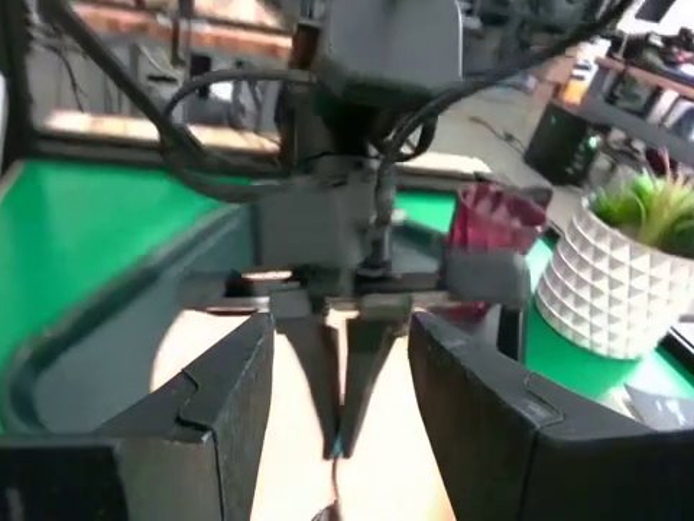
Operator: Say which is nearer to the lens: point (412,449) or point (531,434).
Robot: point (531,434)
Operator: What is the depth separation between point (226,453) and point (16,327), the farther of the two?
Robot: about 0.283 m
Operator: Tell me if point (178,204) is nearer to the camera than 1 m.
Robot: yes
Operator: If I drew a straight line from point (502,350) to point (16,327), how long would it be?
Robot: about 0.420 m
